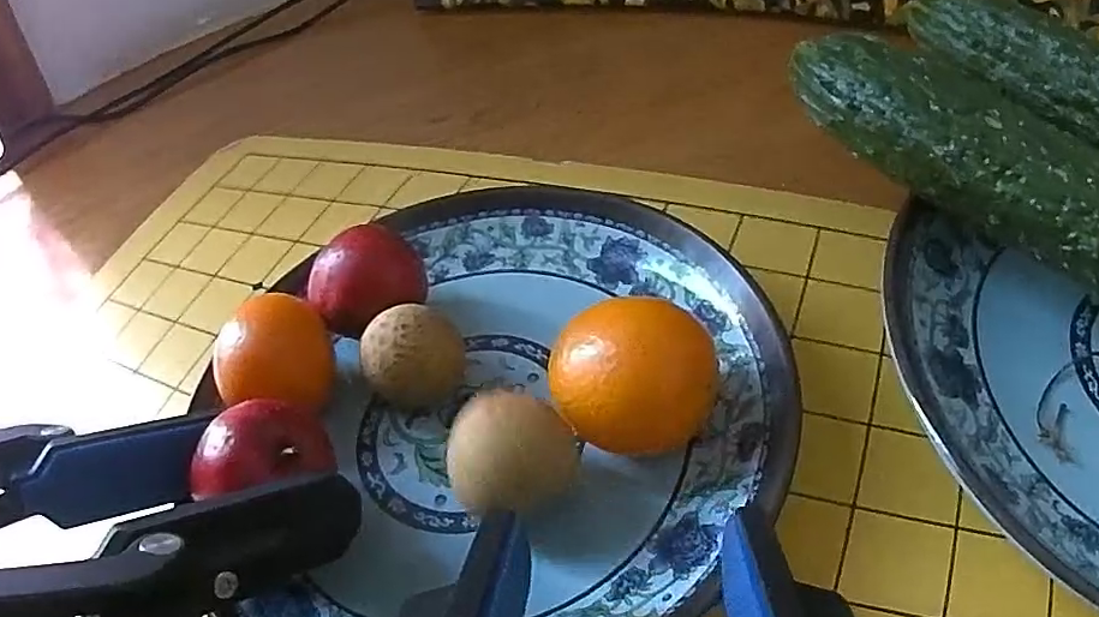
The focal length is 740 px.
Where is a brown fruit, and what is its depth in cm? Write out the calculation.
Location: (512, 453)
Opposite edges: (446, 454), (578, 444)
Span in the image = √((578 - 446)² + (454 - 444)²) = 132 px
Actual span ≈ 2.6 cm
Distance = focal length × actual span / span in the image = 740 × 2.6 / 132 = 14.6 cm
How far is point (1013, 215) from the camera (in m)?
0.155
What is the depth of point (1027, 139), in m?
0.153
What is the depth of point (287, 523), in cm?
11.9
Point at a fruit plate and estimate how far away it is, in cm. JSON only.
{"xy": [750, 363], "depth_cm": 16.7}
